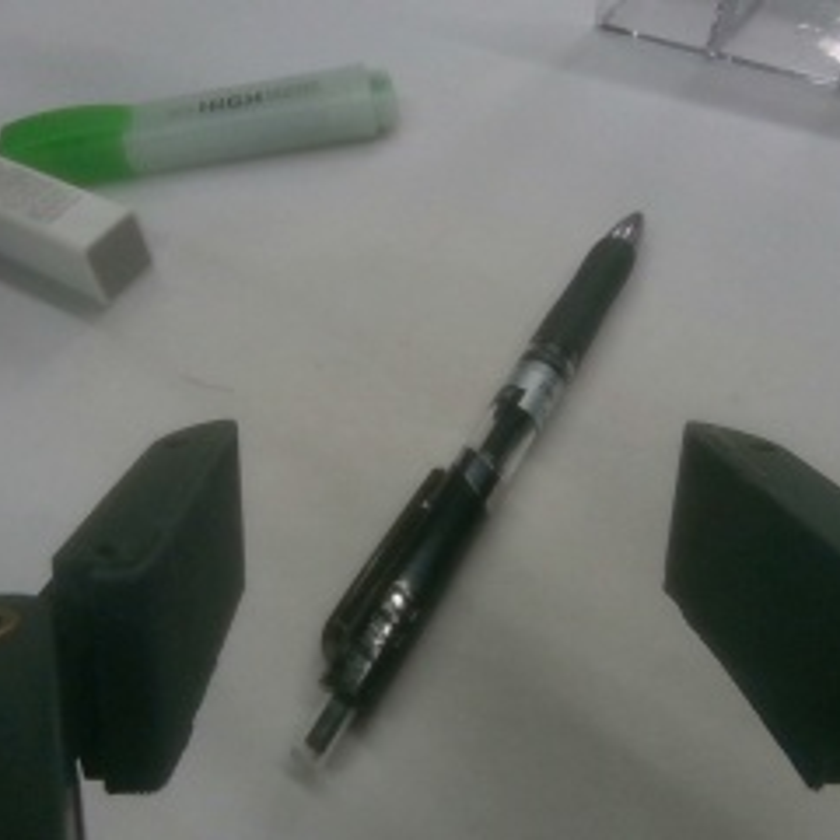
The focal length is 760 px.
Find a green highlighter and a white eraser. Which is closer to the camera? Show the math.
Green highlighter: pixel (92, 145), depth ≈ 22.6 cm
White eraser: pixel (47, 222), depth ≈ 18.9 cm
Depths: 18.9 < 22.6
Answer: white eraser
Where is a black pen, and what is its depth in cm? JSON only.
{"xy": [379, 614], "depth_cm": 13.5}
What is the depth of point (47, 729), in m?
0.054
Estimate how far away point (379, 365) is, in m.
0.178
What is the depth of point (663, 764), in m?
0.122
